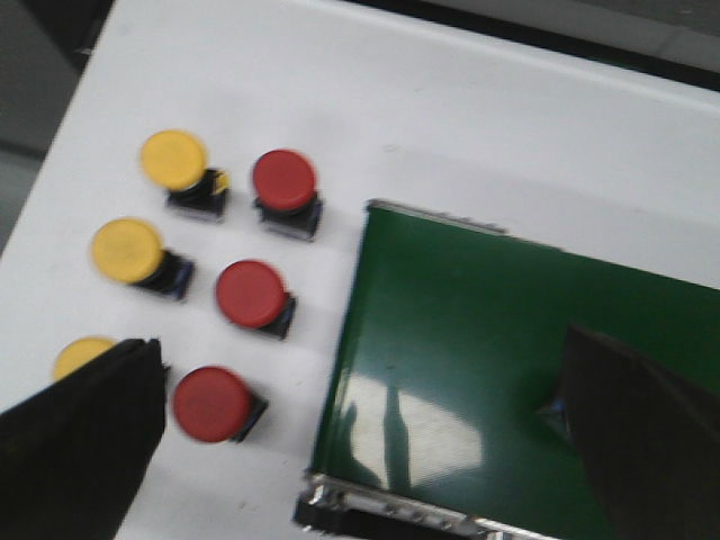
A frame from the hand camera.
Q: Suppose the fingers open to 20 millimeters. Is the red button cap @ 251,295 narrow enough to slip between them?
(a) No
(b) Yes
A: (a) No
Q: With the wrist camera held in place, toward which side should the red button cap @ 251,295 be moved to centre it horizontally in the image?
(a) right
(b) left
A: (a) right
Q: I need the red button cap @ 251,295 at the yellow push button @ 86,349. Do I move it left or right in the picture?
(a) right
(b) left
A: (b) left
